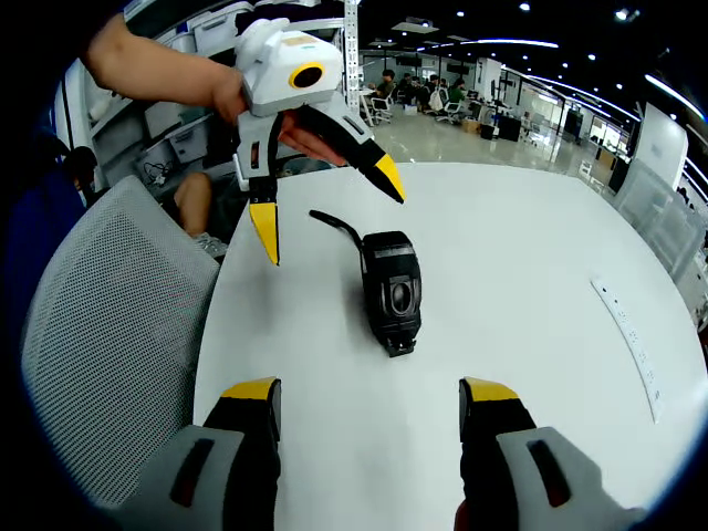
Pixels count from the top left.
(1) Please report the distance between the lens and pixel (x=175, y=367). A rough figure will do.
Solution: 191 mm
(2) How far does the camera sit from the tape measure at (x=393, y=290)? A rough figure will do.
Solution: 184 mm
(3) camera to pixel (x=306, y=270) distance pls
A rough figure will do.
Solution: 289 mm
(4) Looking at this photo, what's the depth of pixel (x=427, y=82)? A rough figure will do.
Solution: 4120 mm
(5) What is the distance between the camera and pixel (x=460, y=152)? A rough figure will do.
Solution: 2893 mm
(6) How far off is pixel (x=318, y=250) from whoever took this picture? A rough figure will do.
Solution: 314 mm
